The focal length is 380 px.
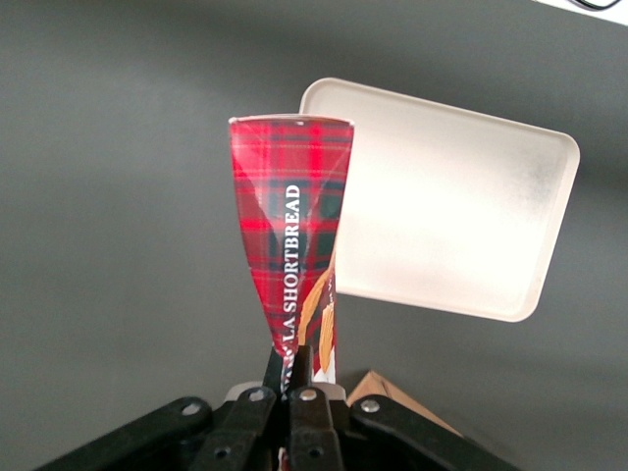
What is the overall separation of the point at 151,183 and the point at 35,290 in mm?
209

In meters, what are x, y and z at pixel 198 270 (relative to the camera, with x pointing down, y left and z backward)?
(0.039, 0.157, -0.503)

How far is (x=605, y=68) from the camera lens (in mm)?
499

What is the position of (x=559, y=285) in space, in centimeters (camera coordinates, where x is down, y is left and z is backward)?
(6.4, -34.8, -54.2)

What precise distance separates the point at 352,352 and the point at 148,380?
0.935 feet

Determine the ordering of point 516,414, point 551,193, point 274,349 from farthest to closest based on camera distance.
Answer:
point 516,414, point 551,193, point 274,349

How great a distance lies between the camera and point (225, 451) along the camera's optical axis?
0.085 metres

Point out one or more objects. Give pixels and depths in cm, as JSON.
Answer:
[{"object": "pale cream tray", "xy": [451, 211], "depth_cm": 51.3}, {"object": "red plaid box", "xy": [290, 235], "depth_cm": 12.1}]

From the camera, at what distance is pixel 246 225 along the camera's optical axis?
125mm

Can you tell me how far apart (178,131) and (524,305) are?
20.84 inches

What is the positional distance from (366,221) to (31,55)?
0.452 metres

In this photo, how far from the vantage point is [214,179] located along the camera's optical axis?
0.486m

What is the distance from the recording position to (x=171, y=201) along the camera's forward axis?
0.487m

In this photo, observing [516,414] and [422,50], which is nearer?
[422,50]

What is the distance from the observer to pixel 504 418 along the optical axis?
568 mm

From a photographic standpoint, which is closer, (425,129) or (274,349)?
(274,349)

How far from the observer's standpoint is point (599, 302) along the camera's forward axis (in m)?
0.551

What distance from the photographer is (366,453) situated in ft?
0.353
